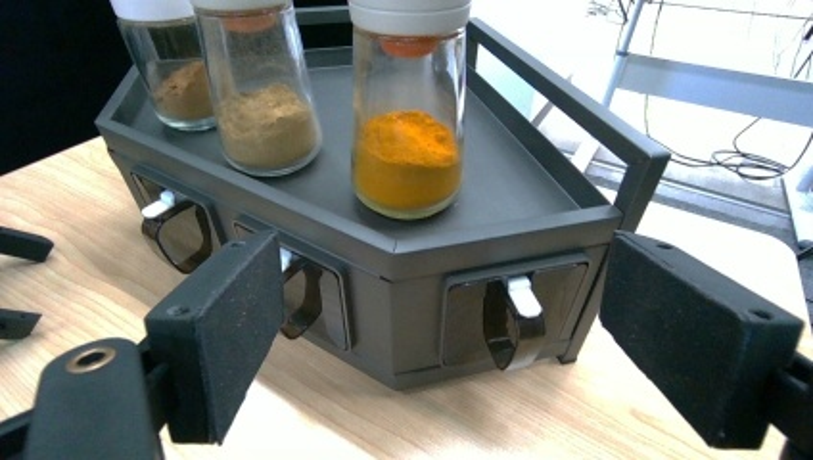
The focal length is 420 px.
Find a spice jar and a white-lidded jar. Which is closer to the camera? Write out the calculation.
Spice jar: at (269, 129), depth ≈ 22.4 cm
White-lidded jar: at (407, 31), depth ≈ 15.7 cm
Compare the depths: 15.7 < 22.4
Answer: white-lidded jar
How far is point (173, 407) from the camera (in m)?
0.07
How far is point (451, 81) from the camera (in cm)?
17.7
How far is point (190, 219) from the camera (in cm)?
26.0
